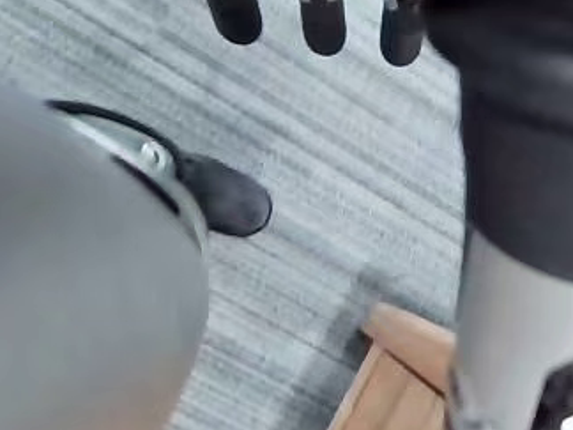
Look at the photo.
I'm checking: the surface at [50, 197] further than 10 cm from the camera? Yes or no?
Answer: Yes.
Estimate the distance from the camera to the surface at [306, 245]. Answer in cm.
Answer: Approximately 58.6 cm.
Distance, the surface at [471, 32] to the surface at [99, 4] (cm)?
Answer: Approximately 59.7 cm.
what depth is the surface at [99, 4] at
Answer in cm.
Answer: Approximately 58.1 cm.
Find the distance between the surface at [338, 407] and the camera. Answer in cm.
Answer: Approximately 58.0 cm.
Give the depth of the surface at [402, 7] relative to the camera. Answer in cm.
Answer: Approximately 17.0 cm.
What is the direct line distance between the surface at [522, 268] and the surface at [50, 197] (cm)?
Answer: Approximately 12.4 cm.
how far away is the surface at [471, 32] from the camera in this shot
Answer in cm.
Answer: Approximately 5.7 cm.
